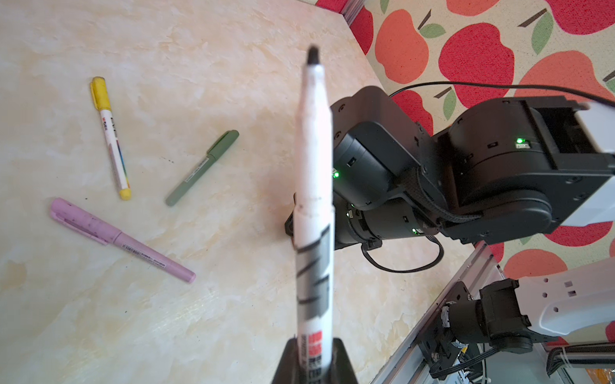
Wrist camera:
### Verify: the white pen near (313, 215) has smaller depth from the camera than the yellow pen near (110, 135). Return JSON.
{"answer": true}

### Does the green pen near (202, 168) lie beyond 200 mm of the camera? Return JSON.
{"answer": true}

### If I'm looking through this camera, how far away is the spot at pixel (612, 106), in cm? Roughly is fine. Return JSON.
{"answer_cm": 17}

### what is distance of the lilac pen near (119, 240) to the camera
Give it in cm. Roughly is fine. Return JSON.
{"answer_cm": 25}

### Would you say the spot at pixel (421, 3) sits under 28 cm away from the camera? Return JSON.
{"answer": false}

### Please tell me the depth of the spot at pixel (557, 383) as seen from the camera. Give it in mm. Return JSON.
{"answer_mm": 581}

